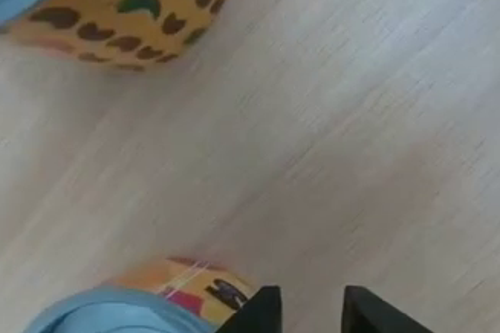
Operator: Distance between end-effector fingertips and the can near (115, 6)?
A. 3.7 cm
B. 7.2 cm
C. 14.0 cm
D. 1.9 cm
Robot: B
